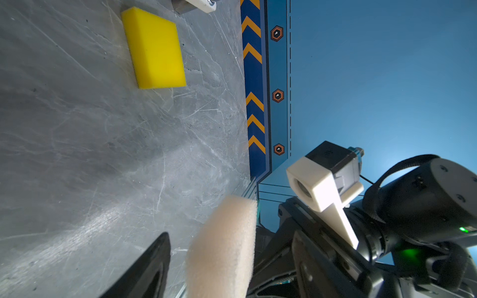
[request] Compute the distance along the gripper's forward axis from the finger tips to the yellow sponge at pixel (151, 33).
A: 191 mm
B: 133 mm
[reply] A: 191 mm
[request] Left/right offset of the yellow sponge at pixel (151, 33) with respect to the end effector?
A: right 100 mm
B: left 100 mm
[reply] B: left 100 mm
[request] Using the camera on my hand, how far up or down is the yellow sponge at pixel (151, 33) from where I point?
A: up 112 mm
B: down 112 mm
[reply] A: up 112 mm
